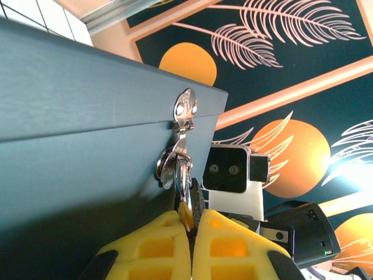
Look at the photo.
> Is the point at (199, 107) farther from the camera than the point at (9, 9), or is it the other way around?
the point at (9, 9)
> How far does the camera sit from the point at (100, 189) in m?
~0.07 meters
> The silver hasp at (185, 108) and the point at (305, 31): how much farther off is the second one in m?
~0.53 meters
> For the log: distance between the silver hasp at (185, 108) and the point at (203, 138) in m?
~0.05 meters
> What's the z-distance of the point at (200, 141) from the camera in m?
~0.15 meters
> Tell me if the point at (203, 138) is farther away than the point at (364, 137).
no
